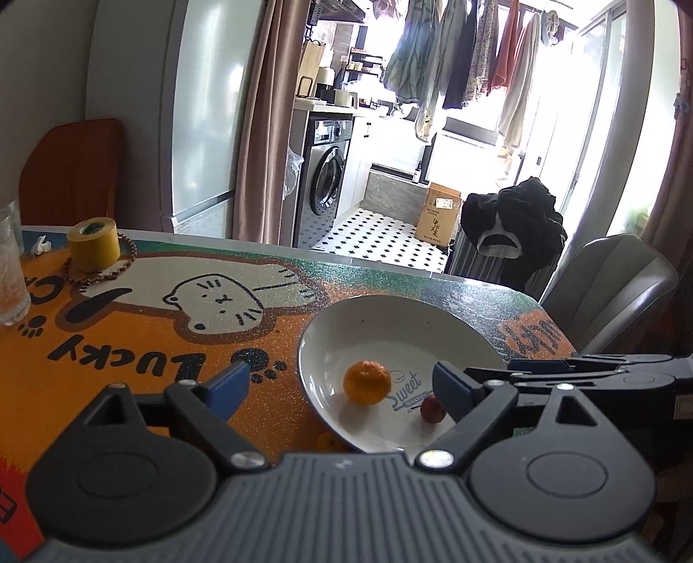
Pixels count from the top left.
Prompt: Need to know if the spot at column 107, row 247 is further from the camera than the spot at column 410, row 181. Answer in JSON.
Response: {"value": false}

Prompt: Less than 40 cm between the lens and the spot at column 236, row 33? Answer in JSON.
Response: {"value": false}

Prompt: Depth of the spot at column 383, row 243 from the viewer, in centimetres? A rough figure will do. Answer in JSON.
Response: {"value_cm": 234}

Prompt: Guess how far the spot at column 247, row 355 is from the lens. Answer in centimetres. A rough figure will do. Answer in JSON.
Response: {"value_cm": 30}

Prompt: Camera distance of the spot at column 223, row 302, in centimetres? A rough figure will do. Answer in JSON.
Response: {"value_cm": 36}

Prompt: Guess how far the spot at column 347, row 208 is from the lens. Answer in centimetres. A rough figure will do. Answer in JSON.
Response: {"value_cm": 247}

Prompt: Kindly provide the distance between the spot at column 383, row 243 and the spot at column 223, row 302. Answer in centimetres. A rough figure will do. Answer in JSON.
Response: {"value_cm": 206}

